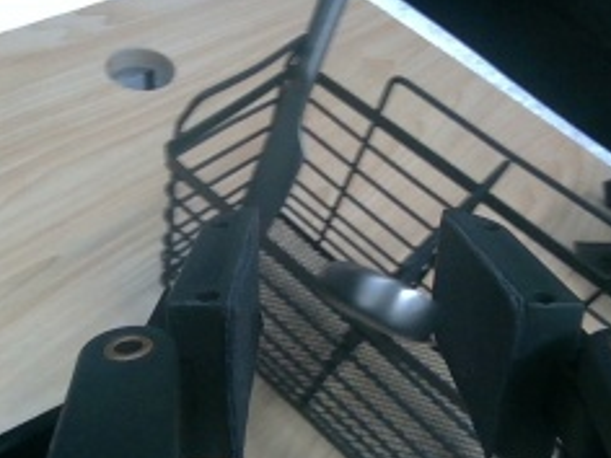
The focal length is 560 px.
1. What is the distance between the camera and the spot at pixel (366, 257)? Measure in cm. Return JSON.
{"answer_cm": 35.2}
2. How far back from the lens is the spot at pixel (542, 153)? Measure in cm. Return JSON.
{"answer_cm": 46.3}
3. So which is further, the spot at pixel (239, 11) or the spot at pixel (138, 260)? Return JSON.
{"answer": "spot at pixel (239, 11)"}
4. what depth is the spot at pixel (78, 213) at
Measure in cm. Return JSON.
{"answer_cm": 32.6}
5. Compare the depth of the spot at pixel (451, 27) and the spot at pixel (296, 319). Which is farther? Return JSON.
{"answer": "spot at pixel (451, 27)"}
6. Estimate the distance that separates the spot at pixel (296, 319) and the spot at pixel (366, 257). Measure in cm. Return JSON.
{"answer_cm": 6.8}
